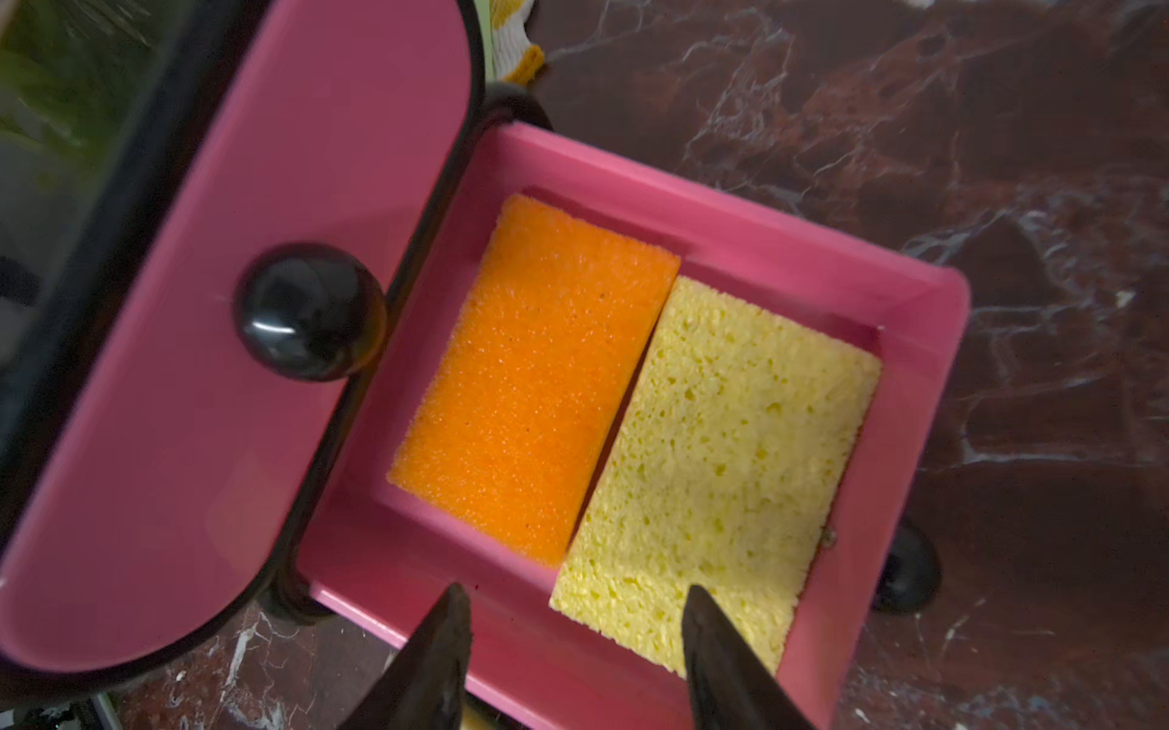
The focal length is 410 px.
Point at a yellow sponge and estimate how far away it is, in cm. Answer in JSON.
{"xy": [752, 393], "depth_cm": 14.6}
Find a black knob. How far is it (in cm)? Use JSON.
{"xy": [310, 302], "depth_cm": 8.7}
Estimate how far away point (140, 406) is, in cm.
8.5
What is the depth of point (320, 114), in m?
0.10
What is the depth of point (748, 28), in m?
0.24
